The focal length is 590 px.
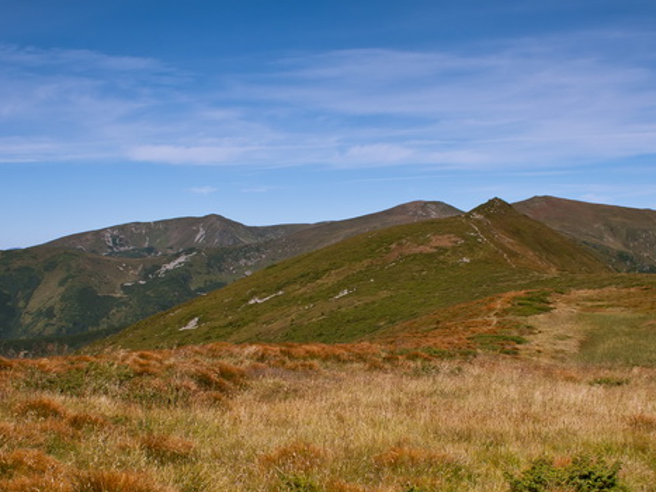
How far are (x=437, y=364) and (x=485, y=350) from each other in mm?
10982

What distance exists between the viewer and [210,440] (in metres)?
8.43

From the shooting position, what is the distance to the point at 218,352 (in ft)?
69.8

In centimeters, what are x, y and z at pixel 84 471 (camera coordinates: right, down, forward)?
(-254, 237, 605)

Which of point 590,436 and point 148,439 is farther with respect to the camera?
point 590,436

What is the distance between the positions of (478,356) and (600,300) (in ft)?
102

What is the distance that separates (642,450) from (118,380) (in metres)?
10.5

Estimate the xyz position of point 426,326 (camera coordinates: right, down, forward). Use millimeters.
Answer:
(8814, 7419, 52503)

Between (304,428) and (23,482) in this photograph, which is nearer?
(23,482)

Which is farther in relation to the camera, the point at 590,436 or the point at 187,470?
the point at 590,436

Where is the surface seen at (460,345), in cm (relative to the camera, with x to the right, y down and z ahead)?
(739, 565, 3267)

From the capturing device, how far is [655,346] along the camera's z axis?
34.0 m

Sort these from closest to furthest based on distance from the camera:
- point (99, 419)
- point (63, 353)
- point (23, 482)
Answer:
point (23, 482)
point (99, 419)
point (63, 353)

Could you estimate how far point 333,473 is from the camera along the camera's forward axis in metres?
7.03

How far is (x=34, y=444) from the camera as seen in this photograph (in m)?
7.36

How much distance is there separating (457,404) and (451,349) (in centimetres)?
1835

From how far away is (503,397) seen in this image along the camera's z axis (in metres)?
13.2

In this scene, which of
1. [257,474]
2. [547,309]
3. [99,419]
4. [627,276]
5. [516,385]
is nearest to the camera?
[257,474]

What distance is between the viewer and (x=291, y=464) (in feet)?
23.5

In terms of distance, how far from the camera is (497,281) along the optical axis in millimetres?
77607

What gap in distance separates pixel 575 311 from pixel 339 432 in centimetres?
4435

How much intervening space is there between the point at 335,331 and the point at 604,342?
4278 cm

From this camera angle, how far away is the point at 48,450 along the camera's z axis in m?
7.37
